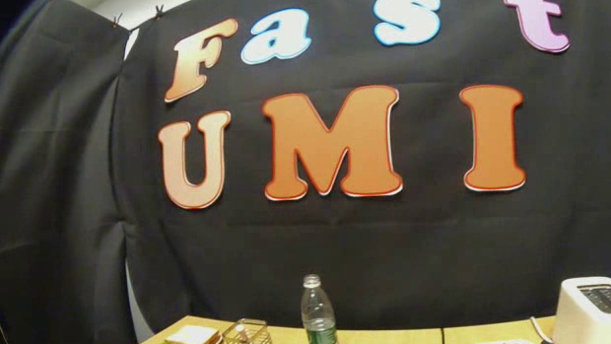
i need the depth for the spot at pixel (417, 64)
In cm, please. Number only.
78.5

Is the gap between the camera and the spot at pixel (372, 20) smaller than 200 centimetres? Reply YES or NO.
YES.

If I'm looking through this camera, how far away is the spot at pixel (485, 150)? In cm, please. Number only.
70.4

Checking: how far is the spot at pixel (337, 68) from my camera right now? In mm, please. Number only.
861

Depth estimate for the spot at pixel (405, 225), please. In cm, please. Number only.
75.7

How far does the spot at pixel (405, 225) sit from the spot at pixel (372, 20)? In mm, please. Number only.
687

